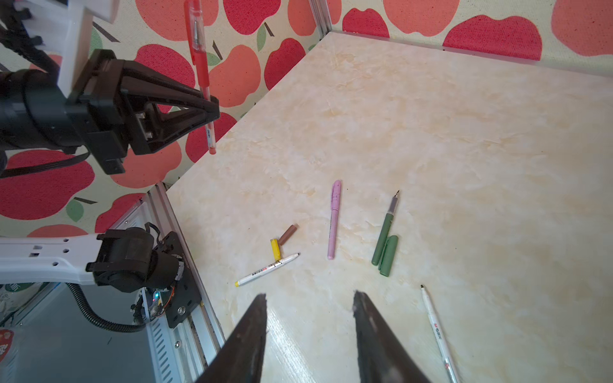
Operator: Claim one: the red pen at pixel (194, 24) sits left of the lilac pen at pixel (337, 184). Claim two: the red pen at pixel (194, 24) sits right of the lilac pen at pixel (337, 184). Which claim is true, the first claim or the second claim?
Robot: the first claim
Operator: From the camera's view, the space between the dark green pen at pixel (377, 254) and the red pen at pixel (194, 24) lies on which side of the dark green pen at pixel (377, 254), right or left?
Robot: left
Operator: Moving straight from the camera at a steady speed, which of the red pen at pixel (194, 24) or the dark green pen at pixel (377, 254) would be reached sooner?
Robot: the red pen
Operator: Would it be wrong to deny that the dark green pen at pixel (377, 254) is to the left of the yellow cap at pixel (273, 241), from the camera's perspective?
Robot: no
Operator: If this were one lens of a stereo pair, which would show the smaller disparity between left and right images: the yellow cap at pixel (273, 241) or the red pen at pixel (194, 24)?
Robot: the yellow cap
